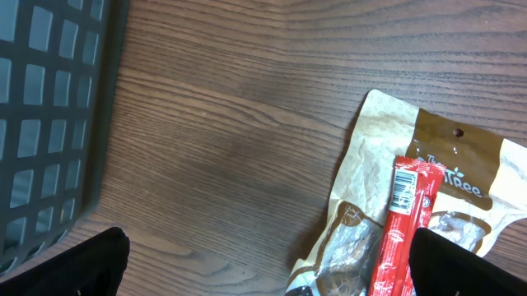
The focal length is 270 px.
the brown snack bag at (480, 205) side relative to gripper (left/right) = right
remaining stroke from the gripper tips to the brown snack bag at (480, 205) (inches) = 3.7
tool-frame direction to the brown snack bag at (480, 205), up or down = down
